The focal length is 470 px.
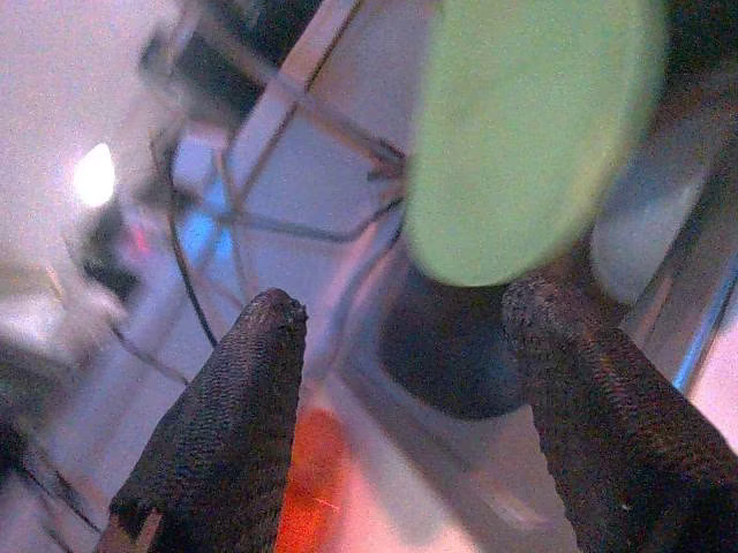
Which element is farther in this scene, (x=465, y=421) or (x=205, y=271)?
(x=205, y=271)

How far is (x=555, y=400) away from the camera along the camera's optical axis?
0.081 metres

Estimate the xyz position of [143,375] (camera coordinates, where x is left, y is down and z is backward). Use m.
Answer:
(0.277, 0.114, -0.563)

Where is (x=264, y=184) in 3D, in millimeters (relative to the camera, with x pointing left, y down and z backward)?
(139, -123, -600)

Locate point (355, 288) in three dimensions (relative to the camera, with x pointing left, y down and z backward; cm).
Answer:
(2.2, 1.1, -62.5)

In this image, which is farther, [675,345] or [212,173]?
[212,173]

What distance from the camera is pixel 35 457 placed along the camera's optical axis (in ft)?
1.729

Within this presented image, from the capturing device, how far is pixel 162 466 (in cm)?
6.0

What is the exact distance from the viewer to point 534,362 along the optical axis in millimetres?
89

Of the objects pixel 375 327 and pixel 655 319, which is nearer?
pixel 655 319

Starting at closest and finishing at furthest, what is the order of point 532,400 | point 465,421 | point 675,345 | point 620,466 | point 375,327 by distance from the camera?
point 620,466
point 532,400
point 675,345
point 465,421
point 375,327

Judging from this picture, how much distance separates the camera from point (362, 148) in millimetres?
614

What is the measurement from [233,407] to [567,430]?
0.174 feet

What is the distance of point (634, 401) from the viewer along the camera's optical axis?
63 millimetres

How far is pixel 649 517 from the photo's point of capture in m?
0.059

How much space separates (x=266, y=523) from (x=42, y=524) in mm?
637

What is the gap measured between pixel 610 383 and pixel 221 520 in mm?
56

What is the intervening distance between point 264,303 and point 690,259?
19.0 centimetres

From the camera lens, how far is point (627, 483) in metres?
0.061

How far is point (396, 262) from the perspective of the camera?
56.9 centimetres

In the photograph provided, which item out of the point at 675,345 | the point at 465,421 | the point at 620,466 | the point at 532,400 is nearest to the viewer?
the point at 620,466
